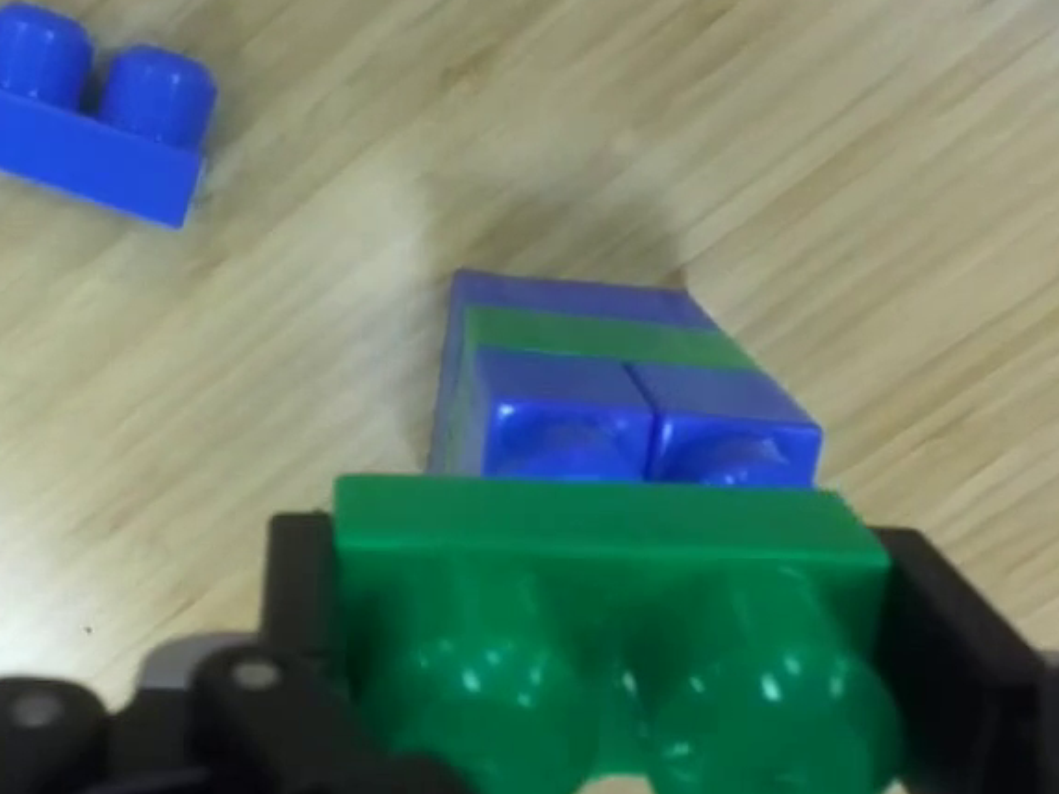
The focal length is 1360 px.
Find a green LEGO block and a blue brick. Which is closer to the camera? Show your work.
Green LEGO block: at (522, 329), depth ≈ 31.5 cm
Blue brick: at (737, 431), depth ≈ 26.0 cm
Compare the depths: 26.0 < 31.5
Closer to the camera: blue brick
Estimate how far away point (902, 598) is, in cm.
15.1
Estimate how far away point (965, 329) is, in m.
0.37
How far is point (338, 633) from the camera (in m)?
0.13
